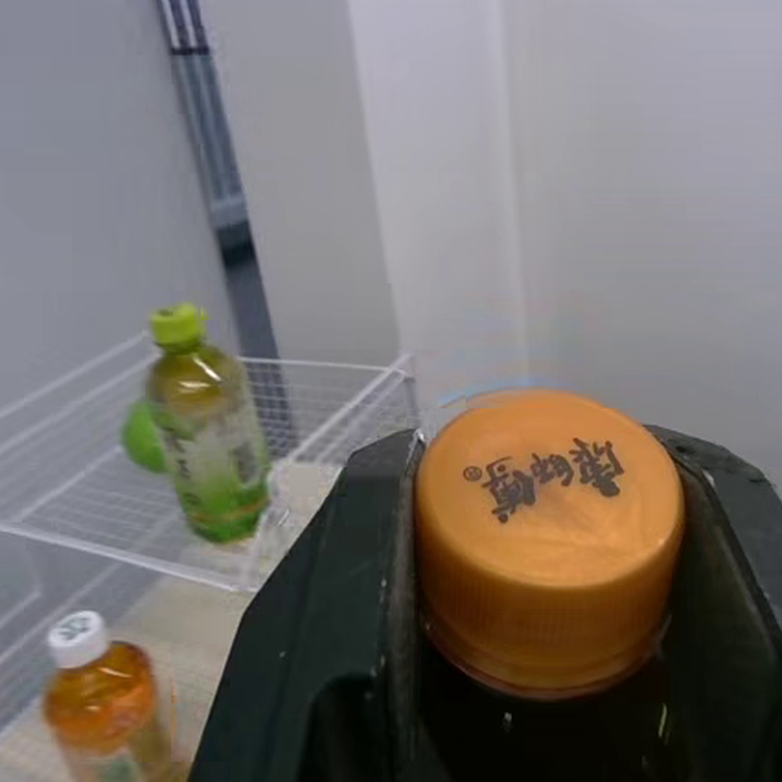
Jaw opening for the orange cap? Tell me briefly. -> Around 2.7 cm across.
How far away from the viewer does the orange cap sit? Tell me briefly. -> Around 7.3 cm.
